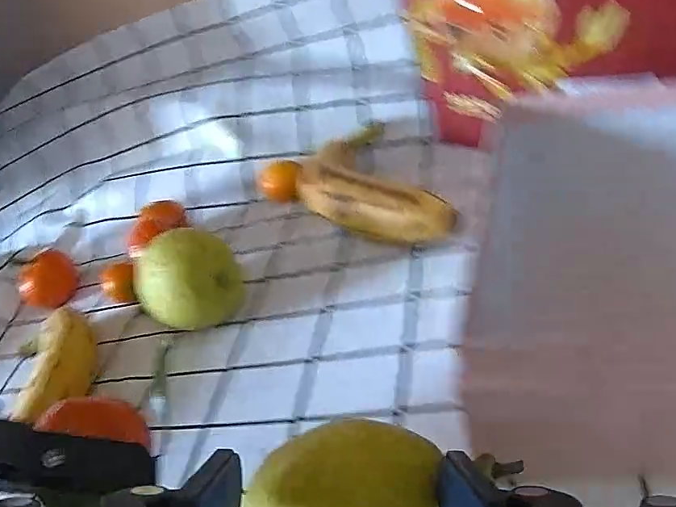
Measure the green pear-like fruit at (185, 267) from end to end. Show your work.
True span ≈ 5.6 cm
Endpoints: (178, 228), (198, 329)
Apparent span = √((198 - 178)² + (329 - 228)²) = 103 px
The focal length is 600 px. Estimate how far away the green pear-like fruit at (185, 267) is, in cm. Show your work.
Depth = focal length × true span / apparent span = 600 × 5.6 / 103 = 32.6 cm
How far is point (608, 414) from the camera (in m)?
0.168
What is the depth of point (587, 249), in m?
0.280
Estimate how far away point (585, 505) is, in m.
0.182
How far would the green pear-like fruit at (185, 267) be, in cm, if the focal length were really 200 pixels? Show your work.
Depth = focal length × true span / apparent span = 200 × 5.6 / 103 = 10.9 cm
